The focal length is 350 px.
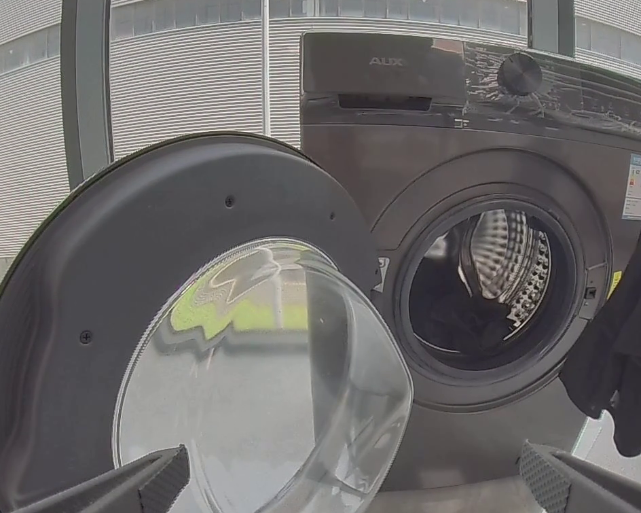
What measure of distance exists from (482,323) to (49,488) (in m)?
0.659

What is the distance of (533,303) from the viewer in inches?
23.43

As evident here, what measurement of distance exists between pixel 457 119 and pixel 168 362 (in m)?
0.437

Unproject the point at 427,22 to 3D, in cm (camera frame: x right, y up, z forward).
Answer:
(31.8, 72.7, 95.1)

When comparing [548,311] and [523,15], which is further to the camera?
[523,15]

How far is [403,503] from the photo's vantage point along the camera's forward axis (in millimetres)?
630

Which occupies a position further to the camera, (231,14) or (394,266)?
(231,14)

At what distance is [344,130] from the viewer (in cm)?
45.0

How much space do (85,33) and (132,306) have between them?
46.65 inches

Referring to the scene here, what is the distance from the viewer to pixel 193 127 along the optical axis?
109.2cm

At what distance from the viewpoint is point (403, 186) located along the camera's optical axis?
47.1cm

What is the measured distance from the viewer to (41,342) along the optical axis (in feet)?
0.532

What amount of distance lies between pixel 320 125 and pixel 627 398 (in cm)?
58.6

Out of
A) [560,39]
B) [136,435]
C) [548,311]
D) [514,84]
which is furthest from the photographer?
[560,39]

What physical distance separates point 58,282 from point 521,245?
24.74 inches

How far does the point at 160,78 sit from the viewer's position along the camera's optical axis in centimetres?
103.8

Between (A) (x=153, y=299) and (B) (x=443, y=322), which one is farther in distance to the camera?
(B) (x=443, y=322)

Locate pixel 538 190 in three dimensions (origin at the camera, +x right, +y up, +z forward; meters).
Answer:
(0.325, 0.103, 0.472)

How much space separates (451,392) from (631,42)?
1389 mm

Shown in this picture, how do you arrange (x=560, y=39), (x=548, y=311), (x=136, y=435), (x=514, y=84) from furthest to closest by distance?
1. (x=560, y=39)
2. (x=548, y=311)
3. (x=514, y=84)
4. (x=136, y=435)

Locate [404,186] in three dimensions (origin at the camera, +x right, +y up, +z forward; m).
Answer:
(0.114, 0.096, 0.471)

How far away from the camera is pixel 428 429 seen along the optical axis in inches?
23.32

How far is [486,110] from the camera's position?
428mm
